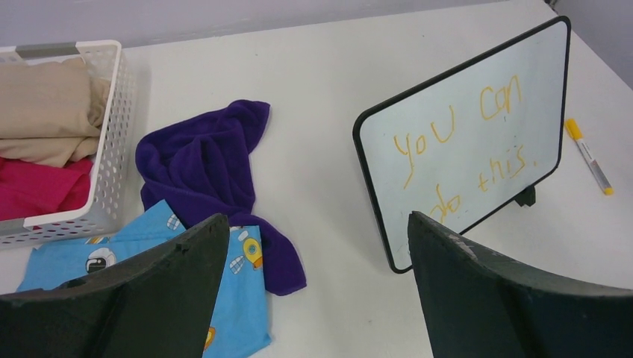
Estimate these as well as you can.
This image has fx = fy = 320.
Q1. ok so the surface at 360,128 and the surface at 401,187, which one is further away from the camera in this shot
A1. The surface at 401,187 is the more distant one.

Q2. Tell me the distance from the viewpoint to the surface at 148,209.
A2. Roughly 39.2 centimeters.

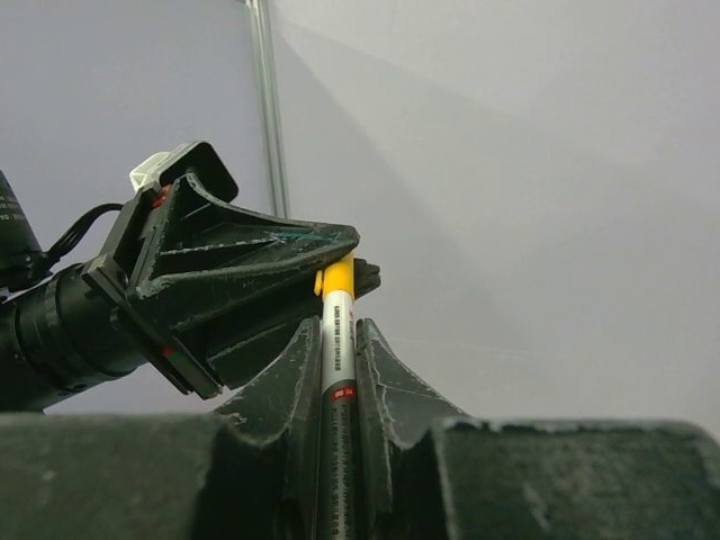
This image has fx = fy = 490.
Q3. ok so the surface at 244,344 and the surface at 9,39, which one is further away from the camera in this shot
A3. The surface at 9,39 is the more distant one.

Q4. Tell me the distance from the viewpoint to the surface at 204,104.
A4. Roughly 89.0 centimeters.

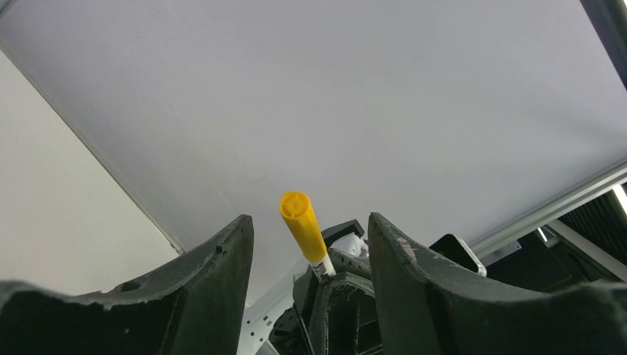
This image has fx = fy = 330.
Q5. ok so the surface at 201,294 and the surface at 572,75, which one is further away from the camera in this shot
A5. The surface at 572,75 is the more distant one.

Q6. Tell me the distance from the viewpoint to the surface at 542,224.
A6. Roughly 71.7 centimeters.

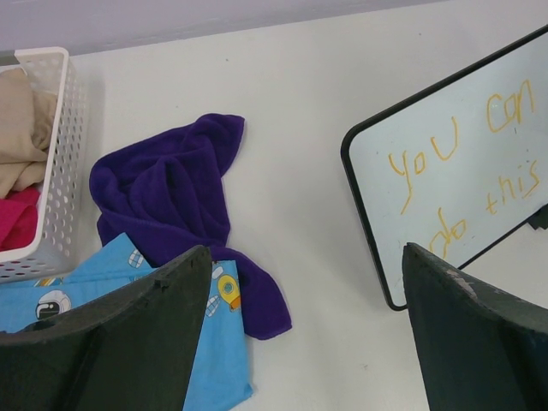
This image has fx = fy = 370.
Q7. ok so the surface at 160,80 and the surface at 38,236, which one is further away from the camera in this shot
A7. The surface at 160,80 is the more distant one.

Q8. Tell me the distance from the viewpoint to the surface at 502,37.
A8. Roughly 60.8 centimeters.

